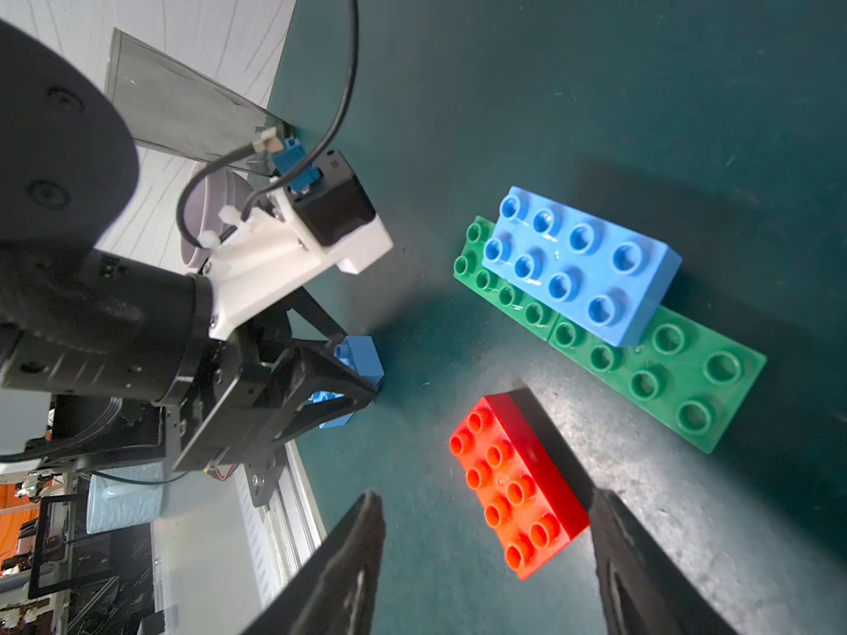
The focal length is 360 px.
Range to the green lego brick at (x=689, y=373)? The depth is 11.3 centimeters.
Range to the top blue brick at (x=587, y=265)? The depth is 11.8 centimeters.
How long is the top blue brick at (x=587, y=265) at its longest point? close to 6.5 centimeters
